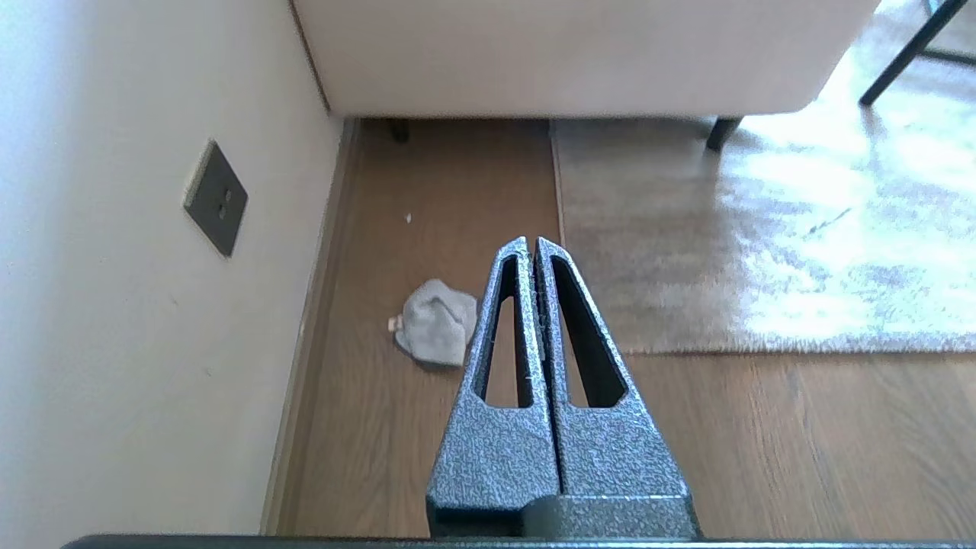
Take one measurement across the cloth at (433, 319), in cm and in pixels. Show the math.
Real span ≈ 12.5 cm
Endpoints: (419, 361), (446, 284)
Span in the image = √((446 - 419)² + (361 - 284)²) = 82 px
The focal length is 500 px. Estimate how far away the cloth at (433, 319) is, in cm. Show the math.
Distance from the camera = focal length · real span / span in the image = 500 · 12.5 / 82 = 76.2 cm
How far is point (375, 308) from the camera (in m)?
0.826
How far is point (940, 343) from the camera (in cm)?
79.4
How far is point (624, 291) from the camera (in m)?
0.837
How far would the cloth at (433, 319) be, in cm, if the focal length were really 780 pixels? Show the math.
Distance from the camera = focal length · real span / span in the image = 780 · 12.5 / 82 = 118.9 cm
